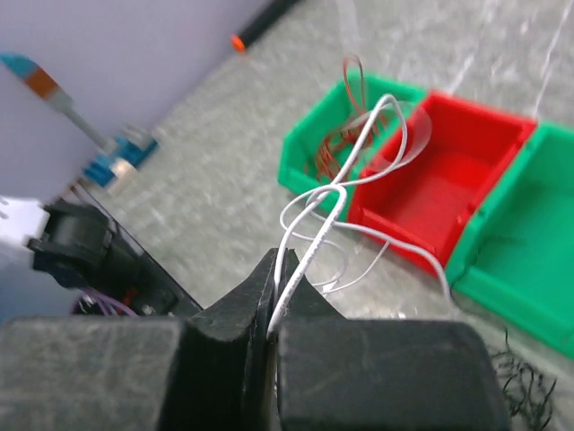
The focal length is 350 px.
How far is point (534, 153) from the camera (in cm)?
33.5
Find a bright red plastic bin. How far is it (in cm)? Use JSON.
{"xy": [423, 204], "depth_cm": 42.4}
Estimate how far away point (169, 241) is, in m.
0.53
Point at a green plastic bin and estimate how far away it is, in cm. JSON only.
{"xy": [511, 262], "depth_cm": 35.7}
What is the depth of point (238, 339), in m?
0.04
